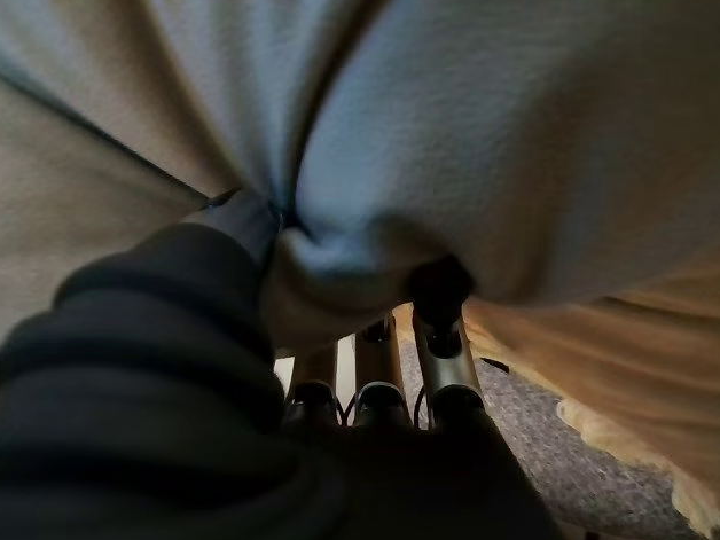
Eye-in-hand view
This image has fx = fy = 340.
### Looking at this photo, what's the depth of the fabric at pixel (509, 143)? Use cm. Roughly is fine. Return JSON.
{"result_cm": 6}

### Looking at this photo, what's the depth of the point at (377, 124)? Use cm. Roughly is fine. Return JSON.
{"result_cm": 6}

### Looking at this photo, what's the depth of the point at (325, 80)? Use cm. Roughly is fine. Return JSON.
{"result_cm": 6}

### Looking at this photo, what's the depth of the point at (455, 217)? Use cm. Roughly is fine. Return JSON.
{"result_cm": 7}

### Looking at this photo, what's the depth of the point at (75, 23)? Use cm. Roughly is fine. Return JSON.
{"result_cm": 7}

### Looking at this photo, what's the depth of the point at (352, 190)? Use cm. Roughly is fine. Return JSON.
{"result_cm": 7}

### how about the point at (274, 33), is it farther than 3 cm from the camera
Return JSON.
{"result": true}

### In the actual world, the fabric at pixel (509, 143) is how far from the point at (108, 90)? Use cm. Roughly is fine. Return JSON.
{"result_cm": 9}

